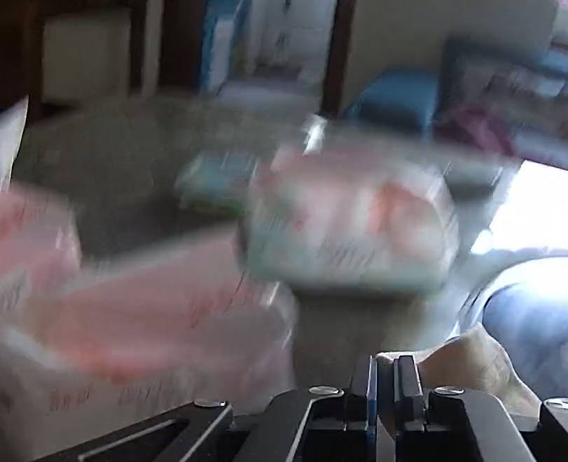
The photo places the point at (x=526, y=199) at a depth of forty-eight centimetres.
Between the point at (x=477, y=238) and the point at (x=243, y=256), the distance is twenty centimetres.
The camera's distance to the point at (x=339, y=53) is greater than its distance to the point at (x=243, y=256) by one hundred sixty-nine centimetres.
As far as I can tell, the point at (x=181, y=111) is sixty-two centimetres from the camera.
